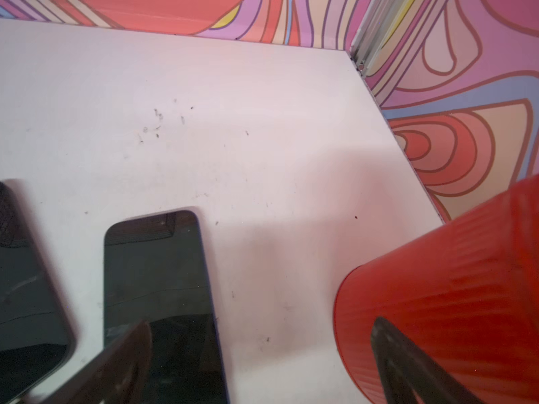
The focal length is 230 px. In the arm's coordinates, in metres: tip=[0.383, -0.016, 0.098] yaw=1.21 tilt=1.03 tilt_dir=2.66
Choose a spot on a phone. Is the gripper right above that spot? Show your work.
Phone: at (156, 276)
Where the gripper would land: (241, 340)
Offset right in the image ≈ -0.068 m
Offset up in the image ≈ 0.038 m
Image right, in the arm's axes = (cos(yaw), sin(yaw)) = (cos(1.21), sin(1.21)) = (0.353, 0.936)
Image up, in the arm's axes = (-sin(yaw), cos(yaw)) = (-0.936, 0.353)
Move = offset right * image right + offset up * image up = -0.068 * (0.353, 0.936) + 0.038 * (-0.936, 0.353) = (-0.060, -0.050) m
New position = tip + move = (0.383, -0.016) + (-0.060, -0.050) = (0.323, -0.066) m
Length of the move = sqrt((-0.060)^2 + (-0.050)^2) = 0.078 m
Lined up (within 0.02 m)? 0.078 >= 0.02, so no
